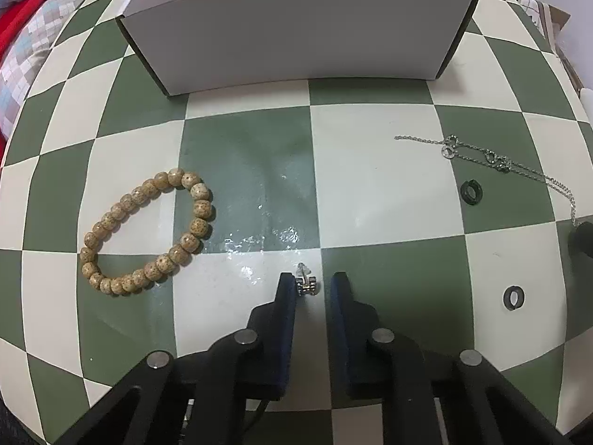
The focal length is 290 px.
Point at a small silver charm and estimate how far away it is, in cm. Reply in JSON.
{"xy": [306, 283], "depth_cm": 12.8}
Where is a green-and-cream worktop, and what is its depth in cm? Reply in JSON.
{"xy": [369, 178], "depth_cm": 14.4}
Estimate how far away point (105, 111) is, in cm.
16.2
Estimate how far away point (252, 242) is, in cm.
13.6
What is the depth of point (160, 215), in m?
0.140
